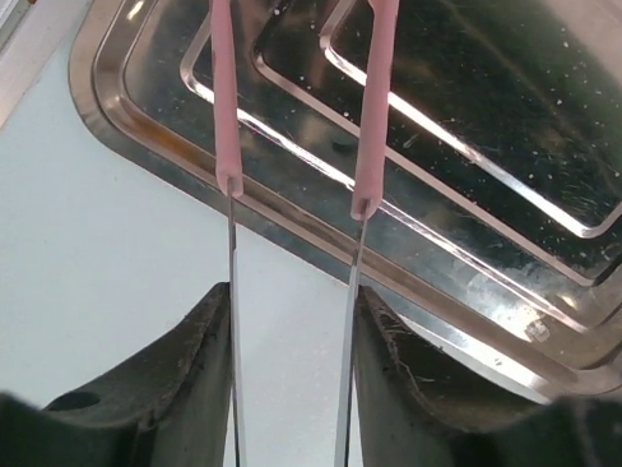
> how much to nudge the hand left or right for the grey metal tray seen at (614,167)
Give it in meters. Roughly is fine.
right 0.16
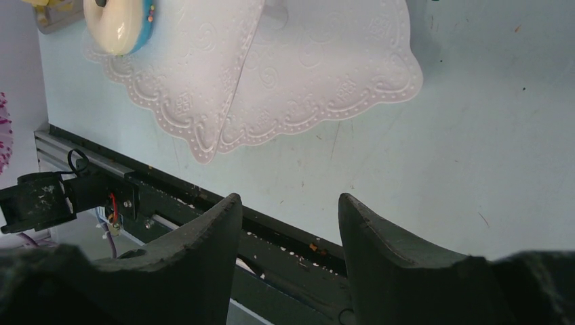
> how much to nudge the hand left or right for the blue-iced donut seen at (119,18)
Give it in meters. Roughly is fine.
left 0.12
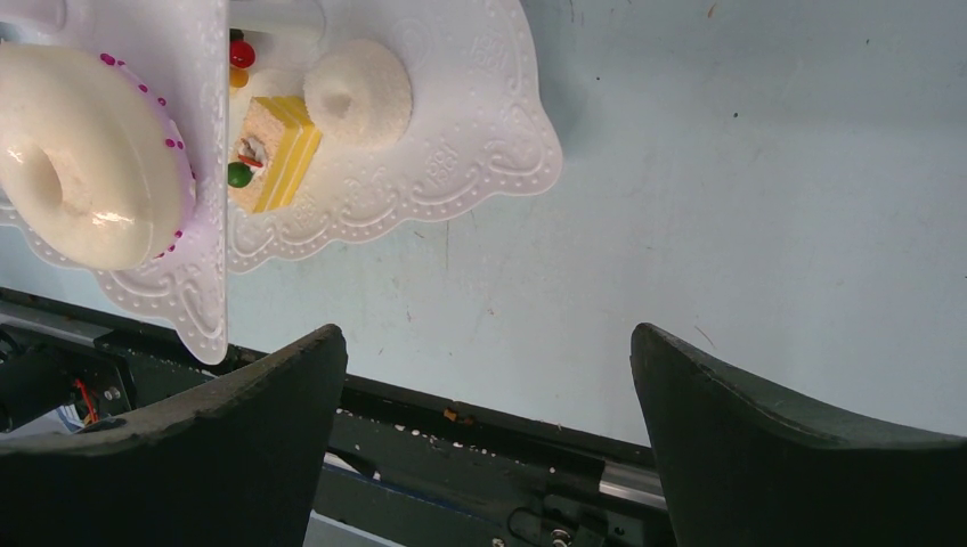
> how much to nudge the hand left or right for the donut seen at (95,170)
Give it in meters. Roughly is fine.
left 0.11
